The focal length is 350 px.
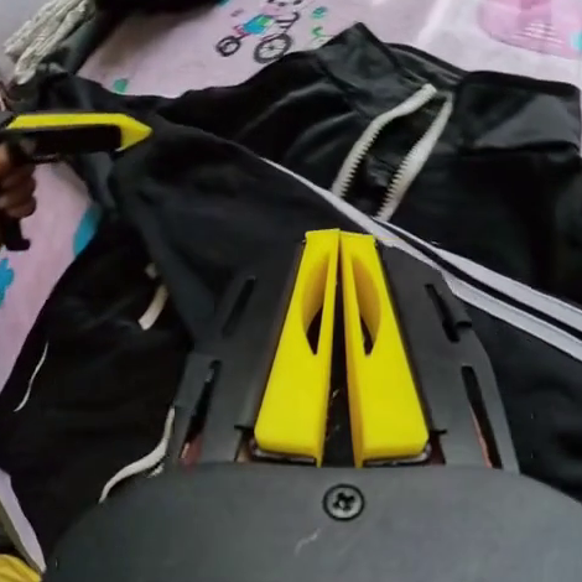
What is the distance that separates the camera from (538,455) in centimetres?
14.6

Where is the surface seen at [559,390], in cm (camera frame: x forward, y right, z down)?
(14.6, 13.8, 5.9)

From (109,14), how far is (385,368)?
2.907ft

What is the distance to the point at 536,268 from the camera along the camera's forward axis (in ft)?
0.576

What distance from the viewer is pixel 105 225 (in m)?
0.331

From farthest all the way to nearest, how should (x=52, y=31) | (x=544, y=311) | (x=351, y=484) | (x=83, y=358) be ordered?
(x=52, y=31) → (x=83, y=358) → (x=544, y=311) → (x=351, y=484)

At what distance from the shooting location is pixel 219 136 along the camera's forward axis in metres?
0.286

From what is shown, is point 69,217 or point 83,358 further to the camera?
point 69,217

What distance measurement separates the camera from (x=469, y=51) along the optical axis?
23.5 centimetres

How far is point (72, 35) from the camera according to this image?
1.774 ft

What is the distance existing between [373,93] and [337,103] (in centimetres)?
3.1

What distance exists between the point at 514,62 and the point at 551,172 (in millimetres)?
142

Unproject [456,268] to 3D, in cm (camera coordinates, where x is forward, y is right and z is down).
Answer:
(18.5, 9.5, -1.1)

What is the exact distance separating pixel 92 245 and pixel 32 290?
0.185 m

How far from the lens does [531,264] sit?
6.99 inches

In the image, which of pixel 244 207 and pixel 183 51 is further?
pixel 183 51

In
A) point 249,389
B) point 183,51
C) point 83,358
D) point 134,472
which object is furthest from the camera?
point 183,51

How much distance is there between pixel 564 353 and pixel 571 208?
0.084 meters

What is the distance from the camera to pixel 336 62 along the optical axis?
0.806 ft

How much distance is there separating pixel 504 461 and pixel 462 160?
0.652 feet

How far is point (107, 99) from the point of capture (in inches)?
15.89

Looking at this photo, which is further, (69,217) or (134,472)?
(69,217)

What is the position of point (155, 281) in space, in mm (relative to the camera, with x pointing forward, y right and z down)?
(303, -122, -6)
